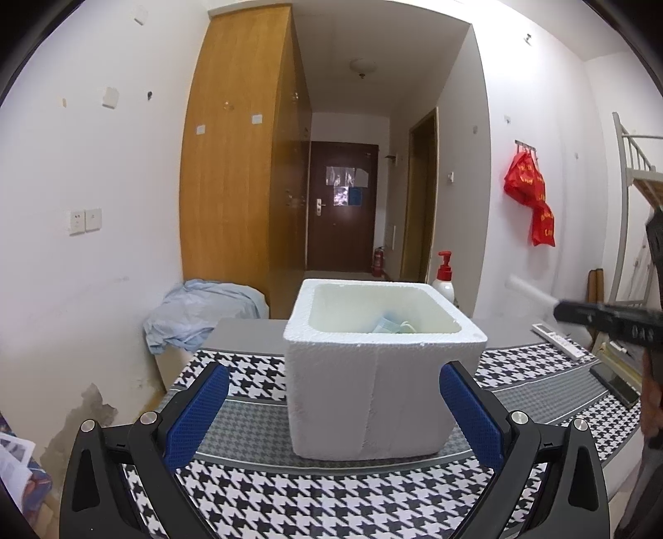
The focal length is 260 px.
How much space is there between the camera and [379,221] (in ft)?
12.55

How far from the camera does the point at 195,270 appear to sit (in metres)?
1.43

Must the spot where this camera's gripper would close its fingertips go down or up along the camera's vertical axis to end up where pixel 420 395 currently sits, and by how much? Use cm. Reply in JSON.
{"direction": "down", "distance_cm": 6.1}

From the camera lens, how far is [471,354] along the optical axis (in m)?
0.19

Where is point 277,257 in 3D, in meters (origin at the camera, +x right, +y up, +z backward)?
(-0.383, 0.209, -1.702)

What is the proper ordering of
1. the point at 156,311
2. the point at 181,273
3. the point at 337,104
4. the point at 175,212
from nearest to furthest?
the point at 156,311 < the point at 175,212 < the point at 181,273 < the point at 337,104

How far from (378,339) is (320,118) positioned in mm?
4114

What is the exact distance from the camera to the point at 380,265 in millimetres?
3804

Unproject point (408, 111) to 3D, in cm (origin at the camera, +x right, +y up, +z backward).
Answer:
(91.2, 215.9, -247.9)

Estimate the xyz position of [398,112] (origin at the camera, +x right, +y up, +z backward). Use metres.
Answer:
(0.899, 2.442, -2.852)

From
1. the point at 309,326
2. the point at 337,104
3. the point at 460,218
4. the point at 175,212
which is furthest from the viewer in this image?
the point at 337,104

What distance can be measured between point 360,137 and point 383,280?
7.320 ft

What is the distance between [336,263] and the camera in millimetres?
4009

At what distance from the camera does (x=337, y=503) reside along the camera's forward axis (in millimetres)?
186

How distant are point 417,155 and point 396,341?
9.485 feet

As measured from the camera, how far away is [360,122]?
3349 millimetres

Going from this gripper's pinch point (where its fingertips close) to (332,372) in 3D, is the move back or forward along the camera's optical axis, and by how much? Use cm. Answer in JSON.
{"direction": "forward", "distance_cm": 6.5}

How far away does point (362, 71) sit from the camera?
76.14 inches

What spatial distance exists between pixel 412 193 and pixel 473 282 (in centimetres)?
156.0

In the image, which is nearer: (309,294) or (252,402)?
(309,294)

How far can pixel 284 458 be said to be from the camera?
239mm

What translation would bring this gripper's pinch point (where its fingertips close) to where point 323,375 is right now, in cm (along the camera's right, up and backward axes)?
(-0.8, -3.4, -6.5)

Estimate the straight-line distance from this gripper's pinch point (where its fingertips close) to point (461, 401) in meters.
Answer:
0.07

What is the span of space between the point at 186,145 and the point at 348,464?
1685 millimetres

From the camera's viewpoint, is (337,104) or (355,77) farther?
(337,104)

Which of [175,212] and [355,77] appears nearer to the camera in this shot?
[175,212]

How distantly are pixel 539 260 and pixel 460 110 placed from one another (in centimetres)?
121.8
